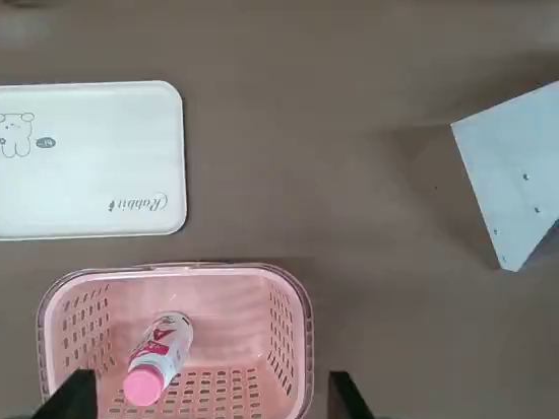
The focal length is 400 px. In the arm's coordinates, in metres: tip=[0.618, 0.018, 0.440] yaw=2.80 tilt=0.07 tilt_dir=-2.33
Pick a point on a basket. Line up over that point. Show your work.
Basket: at (304, 326)
Where the gripper would land: (226, 265)
Offset right in the image ≈ 0.085 m
Offset up in the image ≈ -0.049 m
Image right, in the arm's axes = (cos(yaw), sin(yaw)) = (cos(2.80), sin(2.80)) = (-0.942, 0.335)
Image up, in the arm's axes = (-sin(yaw), cos(yaw)) = (-0.335, -0.942)
Move = offset right × image right + offset up × image up = 0.085 × (-0.942, 0.335) + (-0.049) × (-0.335, -0.942) = (-0.064, 0.075) m
Goal = tip + move = (0.618, 0.018) + (-0.064, 0.075) = (0.554, 0.093) m
Distance to move = √((-0.064)² + 0.075²) = 0.099 m
Lined up already (within 0.02 m)? 0.099 ≥ 0.02, so no
